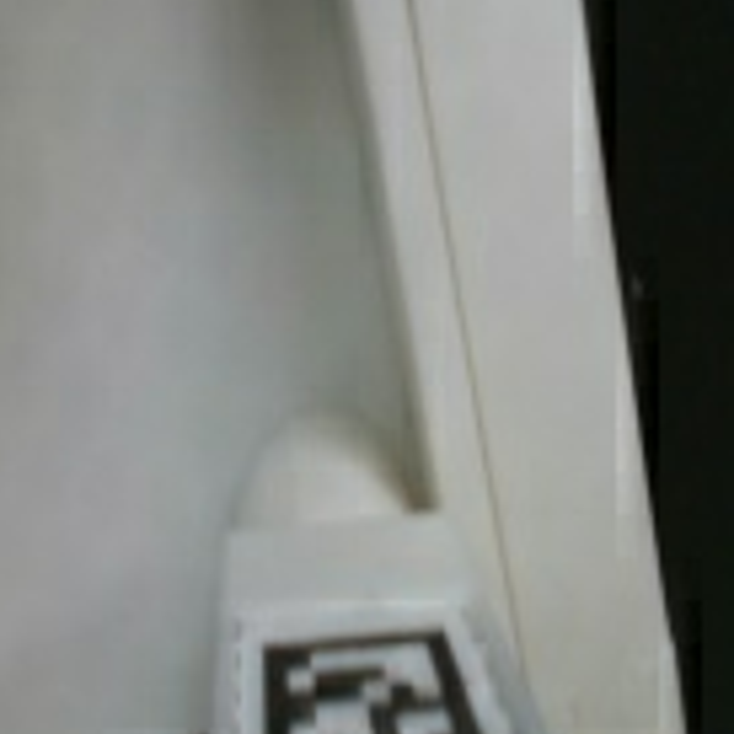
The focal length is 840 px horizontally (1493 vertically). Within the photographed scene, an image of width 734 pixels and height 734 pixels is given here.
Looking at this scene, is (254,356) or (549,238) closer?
(549,238)

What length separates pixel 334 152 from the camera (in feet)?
0.45

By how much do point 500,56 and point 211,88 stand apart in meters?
0.05

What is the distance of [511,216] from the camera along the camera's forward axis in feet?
0.38

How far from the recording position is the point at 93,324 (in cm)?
13.6

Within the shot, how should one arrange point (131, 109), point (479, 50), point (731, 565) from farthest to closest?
1. point (731, 565)
2. point (131, 109)
3. point (479, 50)

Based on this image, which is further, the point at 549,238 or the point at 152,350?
the point at 152,350

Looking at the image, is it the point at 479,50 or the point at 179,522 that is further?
the point at 179,522

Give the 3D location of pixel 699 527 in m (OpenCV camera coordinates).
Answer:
(0.059, 0.016, 0.154)

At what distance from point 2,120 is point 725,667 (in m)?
0.14

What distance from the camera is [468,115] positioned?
112 millimetres

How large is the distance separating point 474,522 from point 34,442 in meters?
0.07

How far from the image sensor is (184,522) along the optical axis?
0.469 ft

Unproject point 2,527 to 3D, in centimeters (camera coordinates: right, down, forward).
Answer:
(-6.1, 1.5, 14.0)

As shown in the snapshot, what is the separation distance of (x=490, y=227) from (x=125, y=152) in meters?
0.06

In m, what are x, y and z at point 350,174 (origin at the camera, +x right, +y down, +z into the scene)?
(-0.003, -0.018, 0.137)

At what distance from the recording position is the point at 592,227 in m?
0.12

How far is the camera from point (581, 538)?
0.12 m

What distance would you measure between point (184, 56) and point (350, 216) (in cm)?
3.0

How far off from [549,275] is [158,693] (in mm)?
79

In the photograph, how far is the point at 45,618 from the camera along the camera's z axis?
0.14 m

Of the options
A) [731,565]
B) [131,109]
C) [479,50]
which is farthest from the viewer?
[731,565]

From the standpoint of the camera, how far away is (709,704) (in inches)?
6.31
